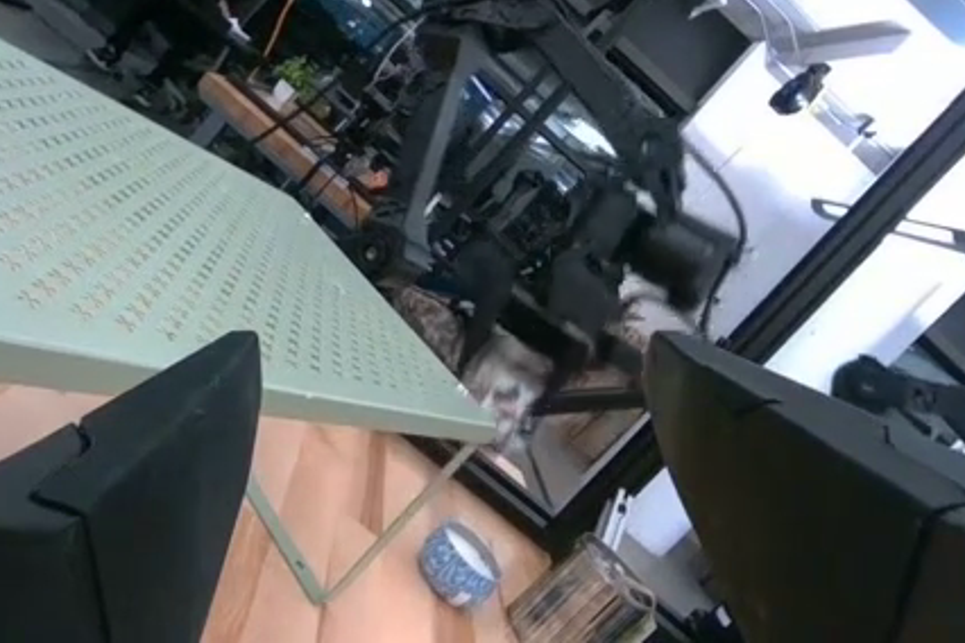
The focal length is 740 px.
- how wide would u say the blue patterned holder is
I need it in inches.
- Around 2.6 inches across.
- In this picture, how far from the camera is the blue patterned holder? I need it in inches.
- It's 22.8 inches away.
